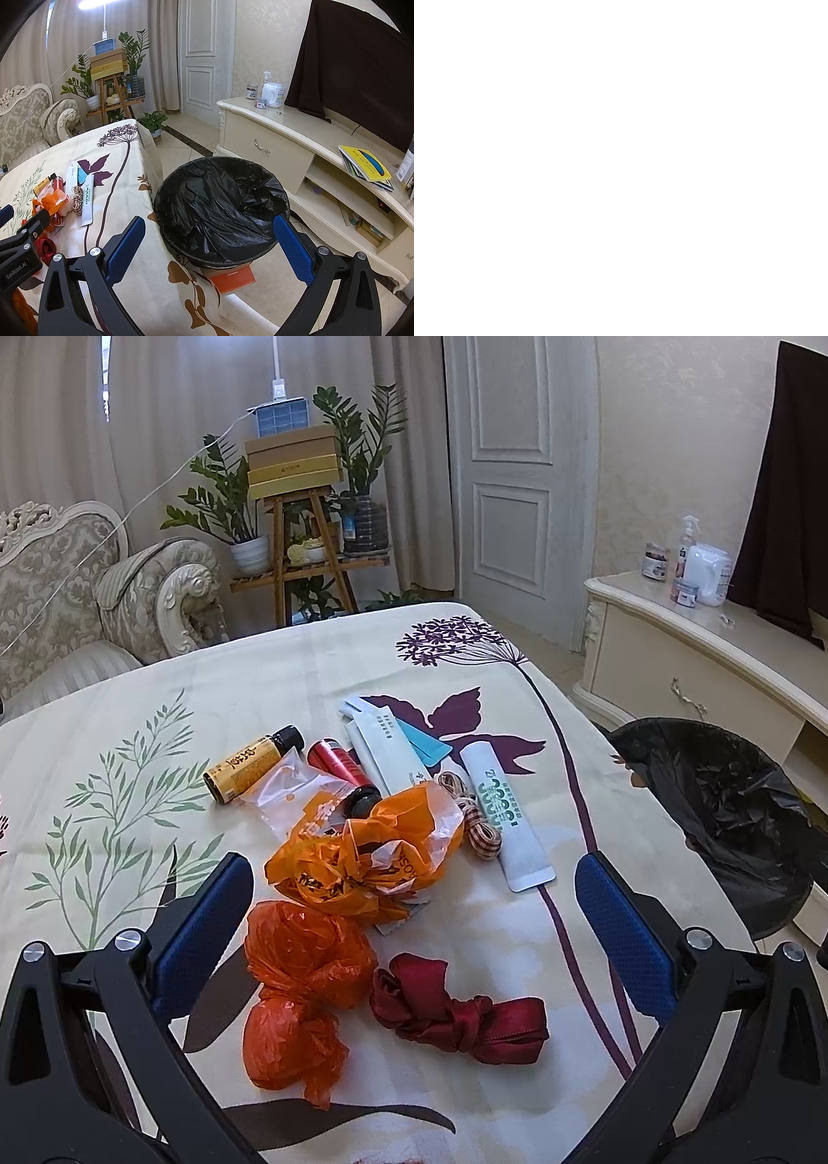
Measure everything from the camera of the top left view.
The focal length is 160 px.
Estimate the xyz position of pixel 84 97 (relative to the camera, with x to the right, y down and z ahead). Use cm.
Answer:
(-108.8, -66.5, 94.3)

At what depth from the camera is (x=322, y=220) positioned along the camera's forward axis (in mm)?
661

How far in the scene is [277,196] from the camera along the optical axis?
31.8 centimetres

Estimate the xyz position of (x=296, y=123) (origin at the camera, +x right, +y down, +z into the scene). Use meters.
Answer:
(0.459, -0.261, 0.713)

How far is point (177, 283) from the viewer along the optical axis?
0.13 m

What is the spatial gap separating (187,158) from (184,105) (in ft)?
3.74

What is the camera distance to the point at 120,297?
0.10m

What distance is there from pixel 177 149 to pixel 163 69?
4.016 feet

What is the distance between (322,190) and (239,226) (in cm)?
80.2

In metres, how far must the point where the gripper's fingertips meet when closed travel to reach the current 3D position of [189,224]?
0.24

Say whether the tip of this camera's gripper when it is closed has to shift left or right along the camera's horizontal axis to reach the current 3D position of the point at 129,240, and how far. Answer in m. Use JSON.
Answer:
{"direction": "left", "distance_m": 0.051}

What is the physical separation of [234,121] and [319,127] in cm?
52.7

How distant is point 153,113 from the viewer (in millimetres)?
1370

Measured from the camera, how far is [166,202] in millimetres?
330

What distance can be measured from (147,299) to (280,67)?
1451 millimetres

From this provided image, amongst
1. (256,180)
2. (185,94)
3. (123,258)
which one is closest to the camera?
(123,258)

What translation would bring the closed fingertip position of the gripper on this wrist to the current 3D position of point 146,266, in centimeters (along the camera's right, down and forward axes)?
(-6.7, 6.2, 0.7)

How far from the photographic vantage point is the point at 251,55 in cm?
109.0

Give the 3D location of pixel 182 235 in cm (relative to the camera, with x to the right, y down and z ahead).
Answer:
(-5.9, 13.6, 32.6)

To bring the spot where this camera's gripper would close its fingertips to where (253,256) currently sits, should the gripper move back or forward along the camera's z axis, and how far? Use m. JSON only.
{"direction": "forward", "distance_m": 0.089}

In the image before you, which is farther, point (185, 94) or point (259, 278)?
point (185, 94)

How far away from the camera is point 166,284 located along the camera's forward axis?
0.412 feet

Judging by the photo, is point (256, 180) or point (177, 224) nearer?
point (177, 224)

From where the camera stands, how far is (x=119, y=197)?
0.20 meters

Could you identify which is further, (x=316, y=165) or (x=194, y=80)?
(x=194, y=80)

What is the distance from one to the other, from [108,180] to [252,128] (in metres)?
0.80

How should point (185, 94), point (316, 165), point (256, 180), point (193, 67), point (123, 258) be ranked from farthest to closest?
point (185, 94) → point (193, 67) → point (316, 165) → point (256, 180) → point (123, 258)
